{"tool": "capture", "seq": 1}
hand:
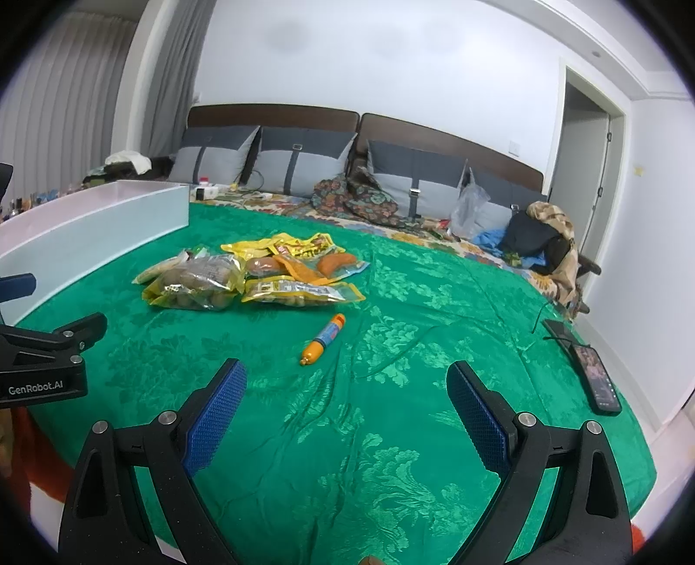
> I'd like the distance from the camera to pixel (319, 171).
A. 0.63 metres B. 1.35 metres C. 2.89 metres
B
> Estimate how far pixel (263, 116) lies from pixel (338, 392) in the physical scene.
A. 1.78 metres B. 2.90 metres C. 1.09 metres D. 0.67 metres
A
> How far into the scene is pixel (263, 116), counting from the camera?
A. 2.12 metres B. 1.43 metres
B
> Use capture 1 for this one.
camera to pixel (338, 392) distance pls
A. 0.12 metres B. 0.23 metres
B
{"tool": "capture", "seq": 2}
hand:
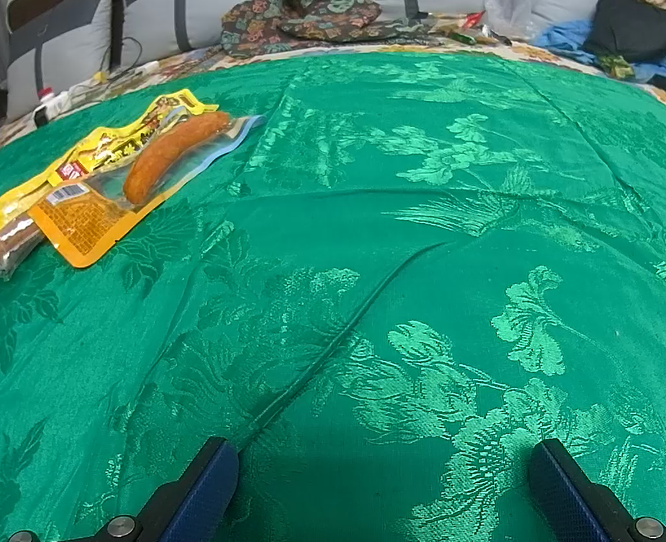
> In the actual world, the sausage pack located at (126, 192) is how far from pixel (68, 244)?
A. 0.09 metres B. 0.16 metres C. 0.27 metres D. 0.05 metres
D
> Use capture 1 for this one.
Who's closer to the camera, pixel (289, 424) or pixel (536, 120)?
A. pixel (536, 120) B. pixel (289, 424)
B
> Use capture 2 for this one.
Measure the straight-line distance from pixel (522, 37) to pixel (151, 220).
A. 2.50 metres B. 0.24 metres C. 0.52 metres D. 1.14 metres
D
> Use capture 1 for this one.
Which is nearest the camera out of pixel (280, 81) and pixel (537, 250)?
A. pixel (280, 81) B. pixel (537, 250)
B
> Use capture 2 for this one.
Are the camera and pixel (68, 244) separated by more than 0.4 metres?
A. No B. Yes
A
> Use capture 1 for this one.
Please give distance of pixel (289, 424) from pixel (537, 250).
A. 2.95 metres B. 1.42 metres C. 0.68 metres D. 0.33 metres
B
